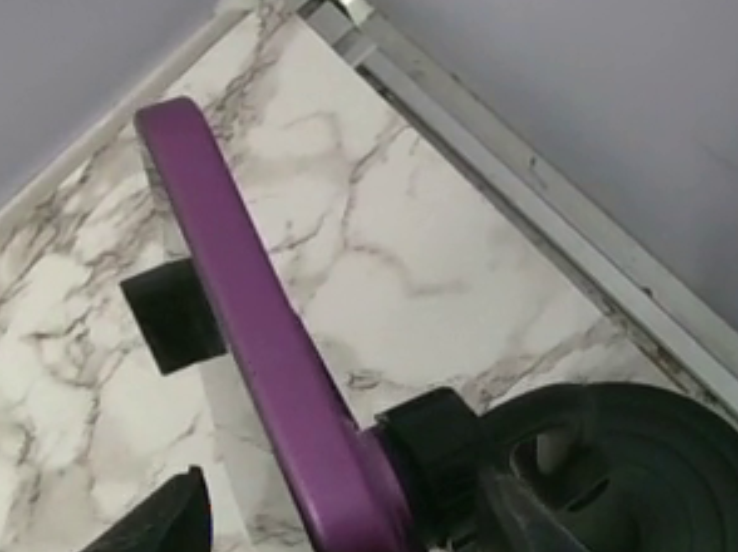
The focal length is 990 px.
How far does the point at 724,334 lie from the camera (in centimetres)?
36.0

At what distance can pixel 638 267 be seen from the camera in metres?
0.376

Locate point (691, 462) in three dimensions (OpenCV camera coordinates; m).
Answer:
(0.107, 0.062, 0.320)

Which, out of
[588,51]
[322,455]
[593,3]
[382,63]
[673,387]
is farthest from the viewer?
[382,63]

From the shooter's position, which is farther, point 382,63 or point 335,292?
point 382,63

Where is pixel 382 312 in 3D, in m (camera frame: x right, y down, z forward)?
(0.006, 0.015, 0.393)

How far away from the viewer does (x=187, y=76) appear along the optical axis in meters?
0.469

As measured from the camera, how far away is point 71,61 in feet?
1.493

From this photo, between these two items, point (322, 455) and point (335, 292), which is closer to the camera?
point (322, 455)

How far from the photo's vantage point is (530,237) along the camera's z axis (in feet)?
1.293

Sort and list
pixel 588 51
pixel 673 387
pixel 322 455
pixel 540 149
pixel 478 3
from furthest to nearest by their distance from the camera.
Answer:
pixel 540 149 → pixel 478 3 → pixel 673 387 → pixel 588 51 → pixel 322 455

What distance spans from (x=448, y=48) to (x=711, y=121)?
0.546 feet

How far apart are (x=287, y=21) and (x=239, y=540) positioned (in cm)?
23.5

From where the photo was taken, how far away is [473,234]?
1.293ft

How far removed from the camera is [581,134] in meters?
0.372

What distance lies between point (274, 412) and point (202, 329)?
6.4 centimetres

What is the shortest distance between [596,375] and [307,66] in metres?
0.193

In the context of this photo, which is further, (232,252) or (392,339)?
(392,339)

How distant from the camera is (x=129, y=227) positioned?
1.466ft

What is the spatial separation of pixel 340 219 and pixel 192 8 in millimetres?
140

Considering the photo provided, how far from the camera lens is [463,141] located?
1.368 ft

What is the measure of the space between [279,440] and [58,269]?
0.375m

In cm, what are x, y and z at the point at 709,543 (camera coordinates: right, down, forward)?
(11.1, 8.7, 31.1)
